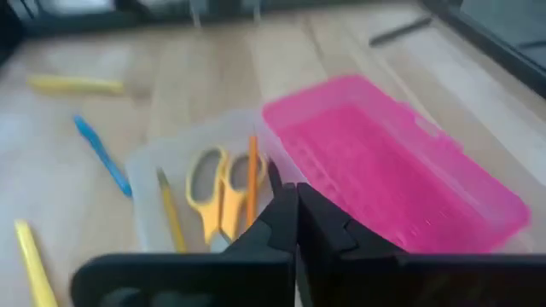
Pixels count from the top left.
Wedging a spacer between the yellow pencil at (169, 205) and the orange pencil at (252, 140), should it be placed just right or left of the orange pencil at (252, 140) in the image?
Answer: left
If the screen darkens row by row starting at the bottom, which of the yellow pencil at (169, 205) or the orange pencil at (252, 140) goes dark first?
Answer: the yellow pencil
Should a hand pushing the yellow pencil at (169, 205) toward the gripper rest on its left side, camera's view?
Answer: yes
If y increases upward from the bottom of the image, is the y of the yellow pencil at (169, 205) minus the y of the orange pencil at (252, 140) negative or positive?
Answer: negative
